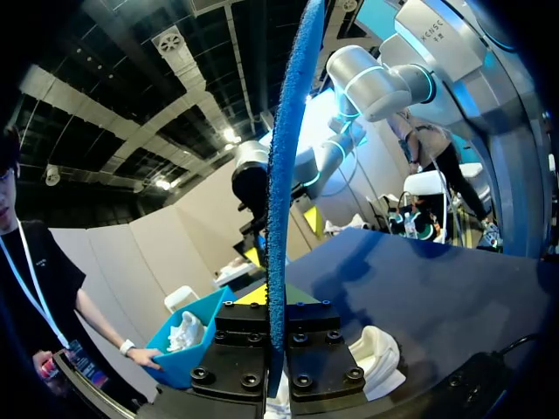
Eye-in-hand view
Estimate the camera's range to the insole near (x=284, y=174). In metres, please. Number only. 0.05
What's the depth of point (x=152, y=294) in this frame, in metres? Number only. 1.72
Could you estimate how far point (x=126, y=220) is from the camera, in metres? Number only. 4.64
